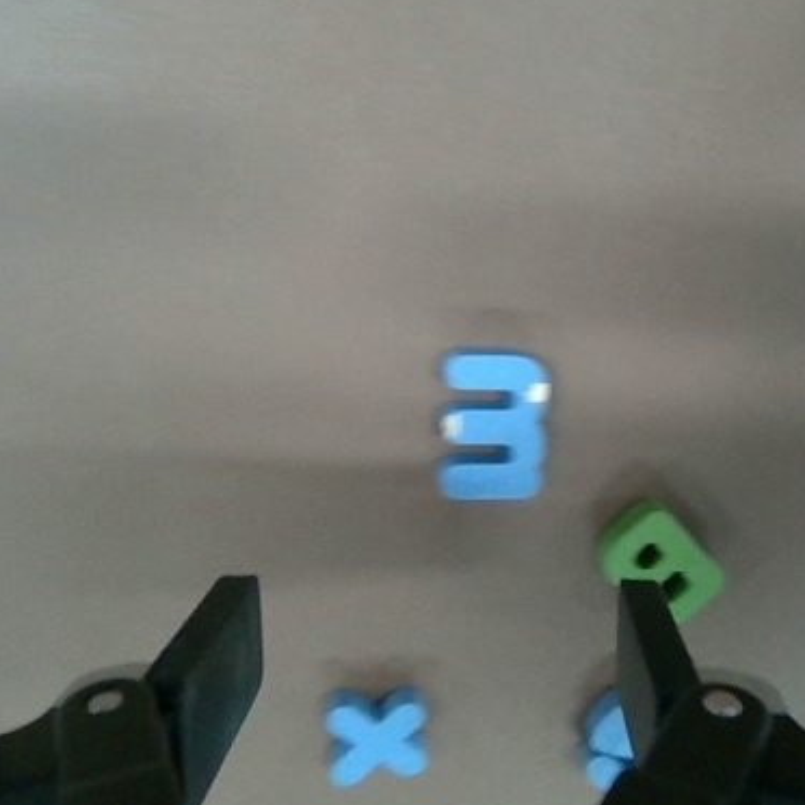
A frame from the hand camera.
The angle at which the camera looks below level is 72 degrees.
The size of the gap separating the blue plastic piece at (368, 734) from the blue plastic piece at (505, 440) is 2.2 inches.
